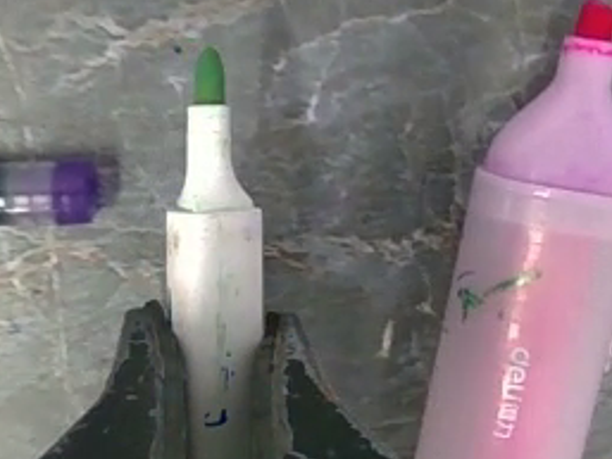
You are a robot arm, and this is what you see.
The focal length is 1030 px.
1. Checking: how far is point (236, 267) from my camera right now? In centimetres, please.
13 cm
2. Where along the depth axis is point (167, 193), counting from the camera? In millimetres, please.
154 mm
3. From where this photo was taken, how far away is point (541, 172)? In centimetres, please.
14 cm
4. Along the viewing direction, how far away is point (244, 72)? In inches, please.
6 in
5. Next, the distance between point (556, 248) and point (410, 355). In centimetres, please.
3 cm
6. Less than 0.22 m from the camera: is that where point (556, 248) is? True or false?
true
